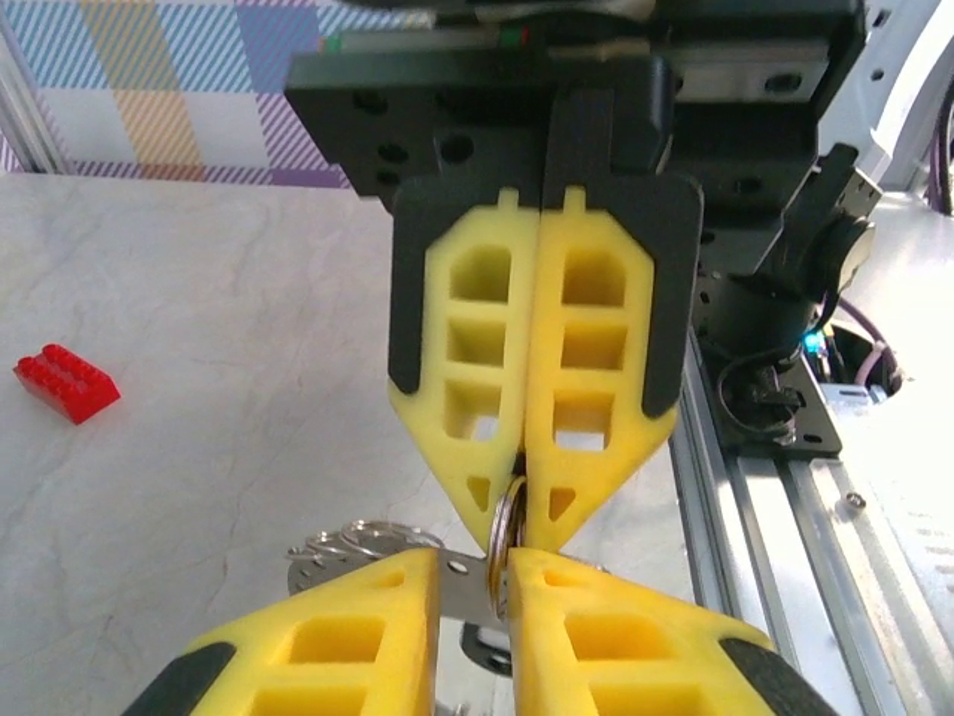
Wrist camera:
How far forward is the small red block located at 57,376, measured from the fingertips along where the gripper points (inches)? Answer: About 10.4 inches, forward only.
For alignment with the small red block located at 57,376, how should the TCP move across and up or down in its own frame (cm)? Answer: It's 26.6 centimeters left and 10.1 centimeters down in the gripper's frame.
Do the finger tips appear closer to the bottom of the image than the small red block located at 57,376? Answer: Yes.
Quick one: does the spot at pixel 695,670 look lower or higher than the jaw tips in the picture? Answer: In the picture, the spot at pixel 695,670 appears lower than the jaw tips.
